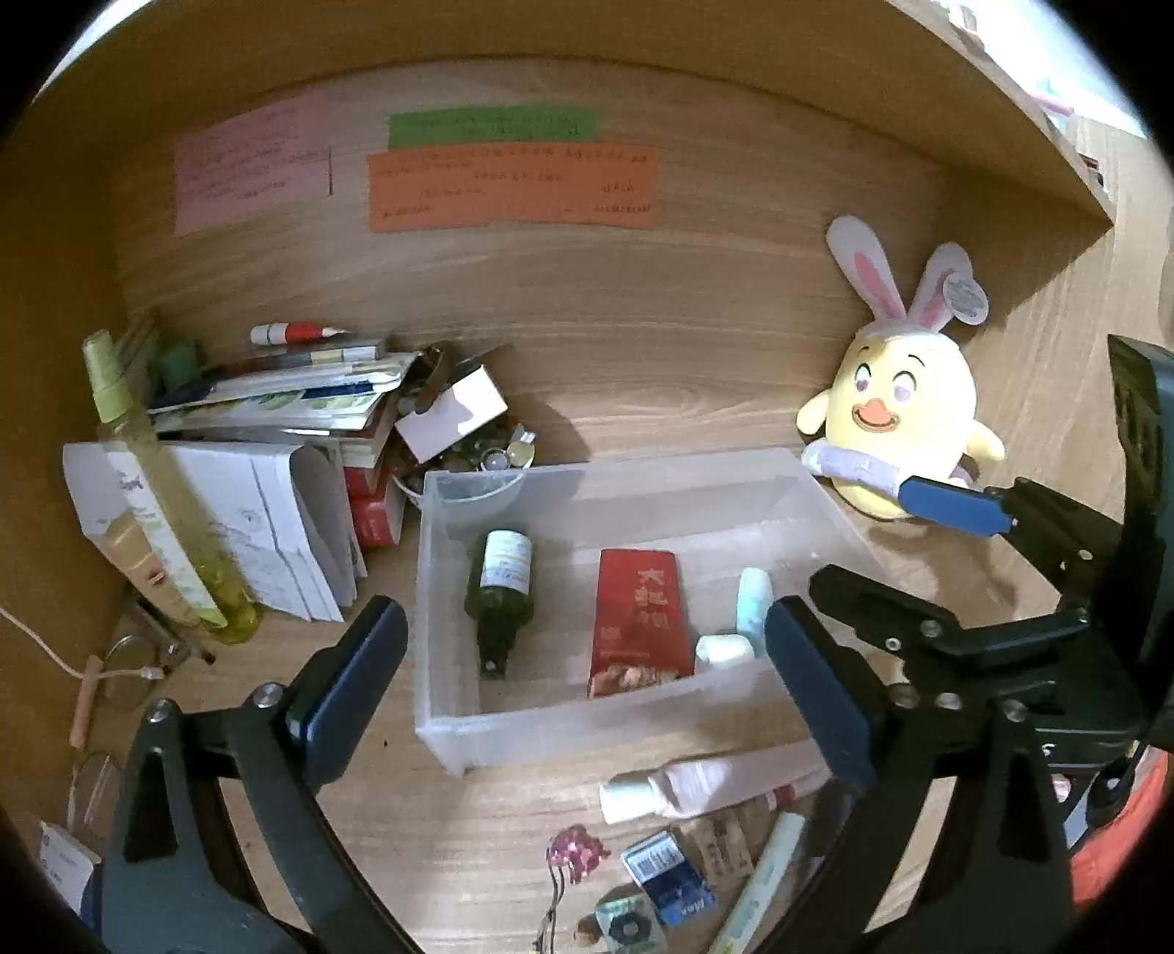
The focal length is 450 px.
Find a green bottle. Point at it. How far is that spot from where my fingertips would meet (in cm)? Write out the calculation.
Where the fingertips would meet: at (585, 591), depth ≈ 13.1 cm
Green bottle: at (499, 601), depth ≈ 24.5 cm
Ahead = object depth − fingertip depth = 24.5 − 13.1 = 11.4 cm
Right of the fingertips ≈ -4.9 cm
Down from the fingertips ≈ 3.7 cm
Distance = √(ahead² + right² + down²) = √(11.4² + (-4.9)² + 3.7²) = 12.9 cm
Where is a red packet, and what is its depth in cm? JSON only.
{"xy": [642, 647], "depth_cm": 23.9}
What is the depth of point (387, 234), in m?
0.271
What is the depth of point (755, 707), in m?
0.227
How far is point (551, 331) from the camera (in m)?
0.344
